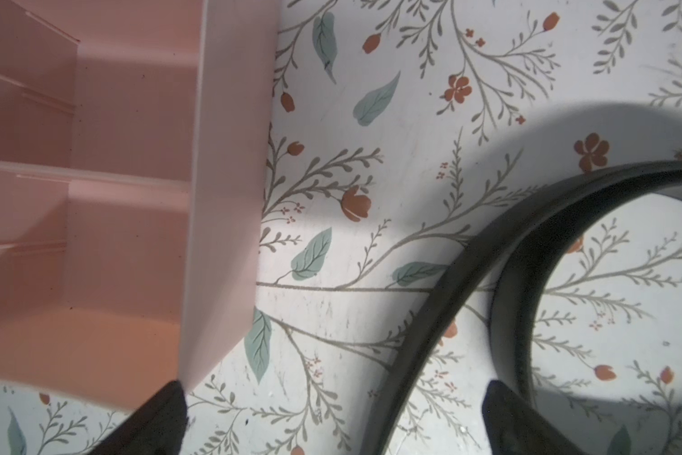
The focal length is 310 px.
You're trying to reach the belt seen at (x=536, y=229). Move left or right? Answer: right
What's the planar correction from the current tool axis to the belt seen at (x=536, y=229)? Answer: 8.8 cm right, then 2.7 cm up
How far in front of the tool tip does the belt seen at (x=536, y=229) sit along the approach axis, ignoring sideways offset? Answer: 5.4 cm
